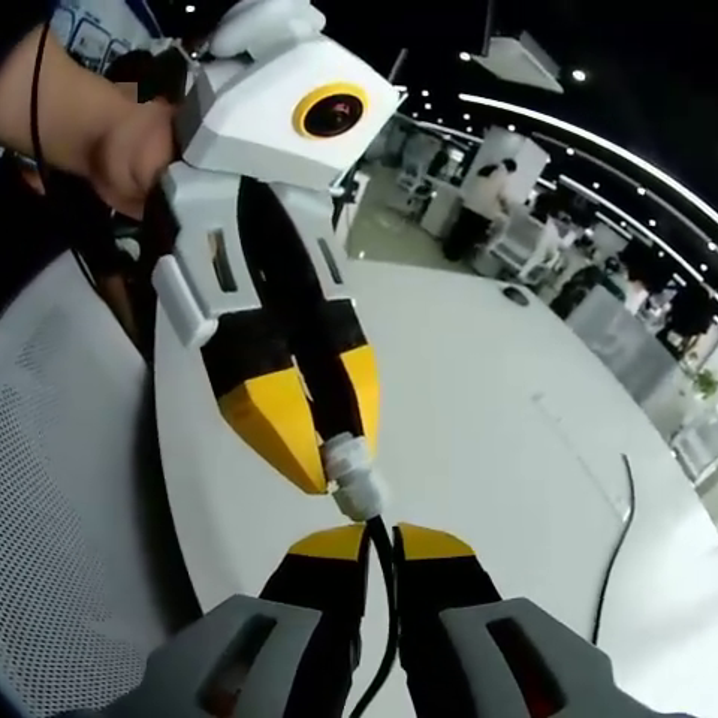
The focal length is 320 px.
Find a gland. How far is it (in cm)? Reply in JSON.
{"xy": [353, 473], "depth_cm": 10.6}
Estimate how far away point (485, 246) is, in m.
3.023
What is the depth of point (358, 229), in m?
3.164
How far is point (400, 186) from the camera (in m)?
4.300
